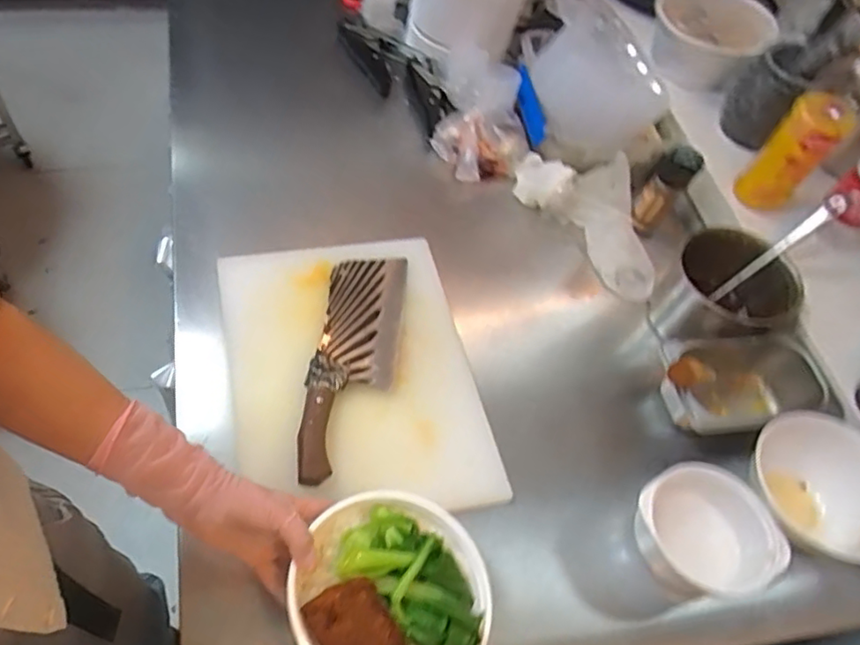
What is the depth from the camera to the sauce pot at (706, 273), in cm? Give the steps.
Edge pixels: (652, 299), (803, 299)
Physical size parallel to the image plane ≈ 18.3 cm
Size in pixels = 803 − 652 = 151 px
Focal length ≈ 610 px
Distance = focal length × physical size ÷ size in pixels = 610 × 18.3 ÷ 151 = 73.9 cm
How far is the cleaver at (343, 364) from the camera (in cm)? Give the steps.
Edge pixels: (357, 260), (320, 485)
Physical size parallel to the image plane ≈ 24.6 cm
Size in pixels = √((357 − 320)² + (485 − 260)²) = 228 px
Distance = focal length × physical size ÷ size in pixels = 610 × 24.6 ÷ 228 = 65.8 cm
